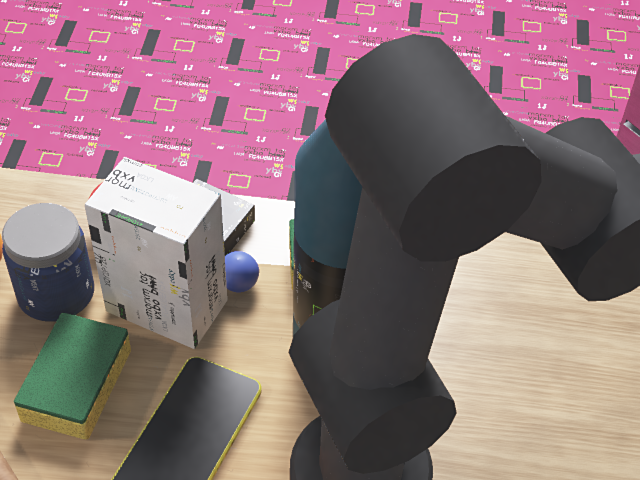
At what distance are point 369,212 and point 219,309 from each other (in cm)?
42.3

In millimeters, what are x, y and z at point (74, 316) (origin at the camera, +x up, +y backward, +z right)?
(-70, -1031, -226)

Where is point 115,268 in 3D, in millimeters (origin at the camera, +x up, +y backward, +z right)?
(-26, -1011, -184)

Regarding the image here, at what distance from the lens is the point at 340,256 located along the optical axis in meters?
0.909

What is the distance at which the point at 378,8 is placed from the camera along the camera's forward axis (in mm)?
2605

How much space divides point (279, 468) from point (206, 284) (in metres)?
0.177

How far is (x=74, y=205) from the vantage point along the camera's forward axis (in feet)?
3.815

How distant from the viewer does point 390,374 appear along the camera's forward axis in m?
0.776

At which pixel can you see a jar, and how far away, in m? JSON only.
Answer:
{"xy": [47, 261], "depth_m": 0.999}

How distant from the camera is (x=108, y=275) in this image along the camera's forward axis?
102.5cm

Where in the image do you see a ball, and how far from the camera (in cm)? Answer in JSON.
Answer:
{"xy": [241, 271], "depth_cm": 106.8}

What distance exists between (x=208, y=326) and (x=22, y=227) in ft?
0.638

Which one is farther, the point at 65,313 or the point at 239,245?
the point at 239,245

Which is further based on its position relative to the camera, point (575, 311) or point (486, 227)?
point (575, 311)

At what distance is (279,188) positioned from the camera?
223.5cm

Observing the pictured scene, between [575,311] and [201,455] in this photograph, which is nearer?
[201,455]

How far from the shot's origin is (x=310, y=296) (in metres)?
0.967

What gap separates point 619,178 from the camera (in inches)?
30.64

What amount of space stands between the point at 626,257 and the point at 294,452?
331 millimetres
